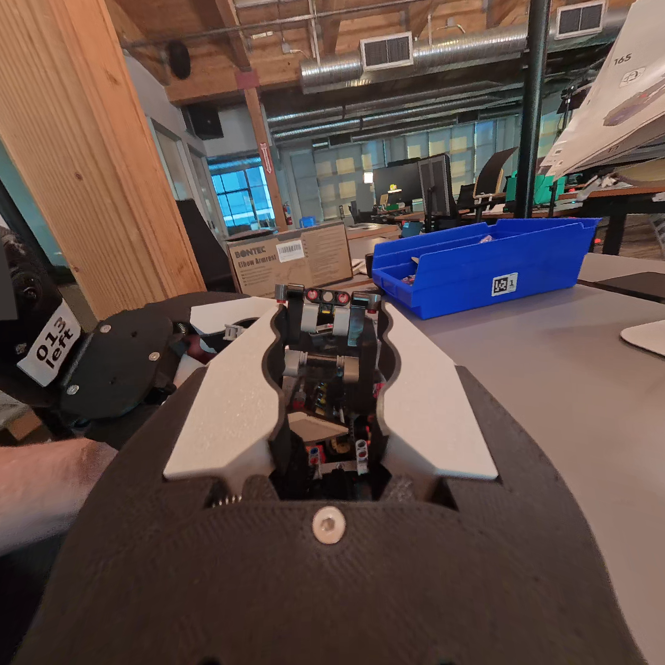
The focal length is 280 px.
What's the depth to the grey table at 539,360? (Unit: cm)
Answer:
The grey table at 539,360 lies at roughly 29.2 cm from the camera.
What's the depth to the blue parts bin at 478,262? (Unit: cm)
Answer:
The blue parts bin at 478,262 lies at roughly 40.3 cm from the camera.
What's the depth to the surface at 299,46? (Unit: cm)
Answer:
The surface at 299,46 lies at roughly 407.8 cm from the camera.
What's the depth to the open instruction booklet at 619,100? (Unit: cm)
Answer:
The open instruction booklet at 619,100 lies at roughly 28.3 cm from the camera.
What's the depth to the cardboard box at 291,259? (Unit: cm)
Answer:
The cardboard box at 291,259 lies at roughly 66.2 cm from the camera.
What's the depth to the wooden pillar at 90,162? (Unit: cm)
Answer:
The wooden pillar at 90,162 lies at roughly 47.1 cm from the camera.
